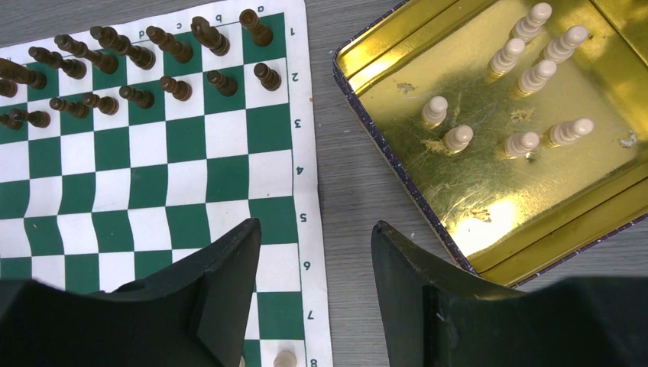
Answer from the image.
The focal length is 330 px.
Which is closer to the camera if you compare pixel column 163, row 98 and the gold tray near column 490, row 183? gold tray near column 490, row 183
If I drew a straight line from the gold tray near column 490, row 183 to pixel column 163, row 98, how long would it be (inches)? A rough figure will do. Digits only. 11
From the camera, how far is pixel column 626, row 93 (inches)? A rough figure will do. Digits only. 8
